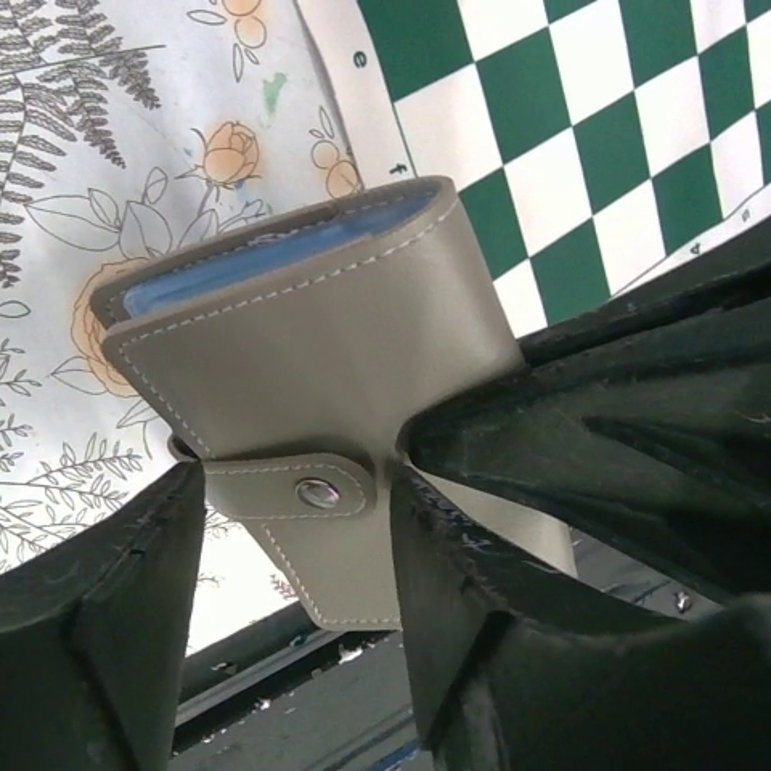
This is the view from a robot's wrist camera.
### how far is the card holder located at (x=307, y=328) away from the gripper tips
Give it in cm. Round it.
4

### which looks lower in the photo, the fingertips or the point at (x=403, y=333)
the fingertips

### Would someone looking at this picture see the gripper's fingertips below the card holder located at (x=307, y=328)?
yes

